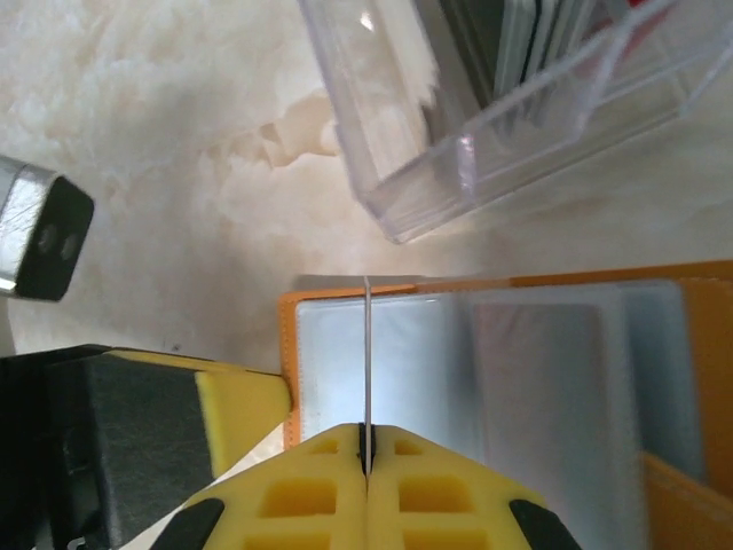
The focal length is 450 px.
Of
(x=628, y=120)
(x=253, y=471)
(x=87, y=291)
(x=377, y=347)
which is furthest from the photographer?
(x=87, y=291)

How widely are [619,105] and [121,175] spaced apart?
0.255 metres

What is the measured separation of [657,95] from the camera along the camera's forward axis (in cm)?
12.0

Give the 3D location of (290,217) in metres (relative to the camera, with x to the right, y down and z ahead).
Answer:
(-0.032, -0.027, 0.191)

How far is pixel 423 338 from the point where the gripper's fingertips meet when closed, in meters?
0.058

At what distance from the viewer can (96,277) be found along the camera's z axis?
0.278m

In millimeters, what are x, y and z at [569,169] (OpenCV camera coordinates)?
(60, -33, 131)

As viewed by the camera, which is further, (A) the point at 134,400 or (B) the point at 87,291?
(B) the point at 87,291

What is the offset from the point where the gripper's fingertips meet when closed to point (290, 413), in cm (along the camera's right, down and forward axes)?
(-3.1, 1.7, 8.4)

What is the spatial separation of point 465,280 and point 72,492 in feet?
0.461

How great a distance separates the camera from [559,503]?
0.111m

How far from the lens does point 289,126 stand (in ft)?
0.626

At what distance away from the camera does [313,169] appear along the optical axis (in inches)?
7.24

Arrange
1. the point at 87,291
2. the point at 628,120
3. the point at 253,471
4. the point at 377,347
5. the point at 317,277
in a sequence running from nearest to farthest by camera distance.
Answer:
the point at 253,471 → the point at 628,120 → the point at 377,347 → the point at 317,277 → the point at 87,291

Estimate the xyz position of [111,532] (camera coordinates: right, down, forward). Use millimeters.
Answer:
(-78, 77, 135)

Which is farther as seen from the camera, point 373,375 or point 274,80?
point 274,80

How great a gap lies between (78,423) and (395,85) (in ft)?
0.507

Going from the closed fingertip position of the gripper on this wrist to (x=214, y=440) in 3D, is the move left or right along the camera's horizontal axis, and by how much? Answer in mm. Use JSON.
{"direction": "left", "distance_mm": 50}

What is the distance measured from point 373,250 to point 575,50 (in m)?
0.099

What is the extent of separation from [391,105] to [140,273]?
173 mm

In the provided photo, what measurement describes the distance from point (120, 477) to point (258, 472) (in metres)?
0.093

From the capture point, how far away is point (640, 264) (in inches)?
4.80

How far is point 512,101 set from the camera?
8.9 cm

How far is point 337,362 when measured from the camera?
0.538 ft

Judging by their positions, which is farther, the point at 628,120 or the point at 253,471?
the point at 628,120

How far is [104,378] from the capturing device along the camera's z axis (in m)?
0.139

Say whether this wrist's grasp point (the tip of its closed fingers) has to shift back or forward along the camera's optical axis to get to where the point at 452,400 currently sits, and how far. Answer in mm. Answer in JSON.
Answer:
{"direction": "forward", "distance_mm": 46}
